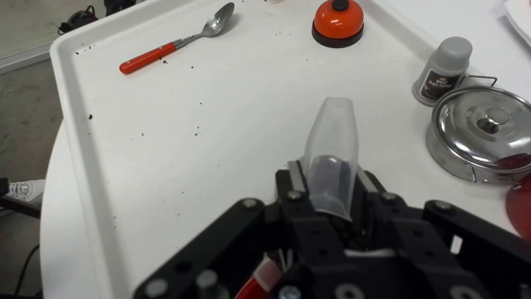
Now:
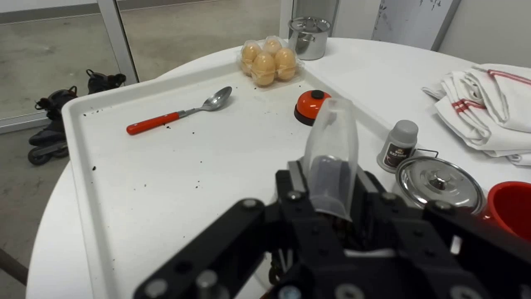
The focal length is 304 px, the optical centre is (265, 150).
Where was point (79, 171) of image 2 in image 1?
[71, 123]
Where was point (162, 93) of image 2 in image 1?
[157, 17]
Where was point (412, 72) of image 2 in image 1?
out of view
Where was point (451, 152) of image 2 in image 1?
[517, 73]
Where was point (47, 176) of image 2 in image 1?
hidden
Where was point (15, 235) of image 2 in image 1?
hidden
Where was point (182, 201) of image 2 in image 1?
[181, 152]
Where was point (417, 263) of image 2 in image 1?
on the gripper
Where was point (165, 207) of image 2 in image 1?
[163, 159]
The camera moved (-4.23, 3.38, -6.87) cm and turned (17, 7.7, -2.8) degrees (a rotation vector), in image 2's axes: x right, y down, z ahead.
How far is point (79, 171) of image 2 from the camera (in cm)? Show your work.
Same point in image 1: (71, 123)
Lens distortion: small
Without the rotation = (71, 123) rotated by (-17, -7.7, 2.8) degrees = (4, 204)
Parallax in x = 4 - 79 = -75 px
Pixels from centre = 4 - 265 = -261 px
Depth = (focal length * move right - pixels from centre * move ahead) / parallax = (304 * (-4.23) - (-261) * (-6.87)) / (-75) = (-1285.92 - 1793.07) / (-75) = -3078.99 / (-75) = 41.1 cm
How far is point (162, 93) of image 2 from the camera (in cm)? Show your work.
Same point in image 1: (157, 17)
Lens distortion: small
Without the rotation = (157, 17) rotated by (-17, -7.7, 2.8) degrees = (124, 105)
Parallax in x = 124 - 162 = -38 px
Pixels from centre = 124 - 265 = -141 px
Depth = (focal length * move right - pixels from centre * move ahead) / parallax = (304 * (-4.23) - (-141) * (-6.87)) / (-38) = (-1285.92 - 968.67) / (-38) = -2254.59 / (-38) = 59.3 cm
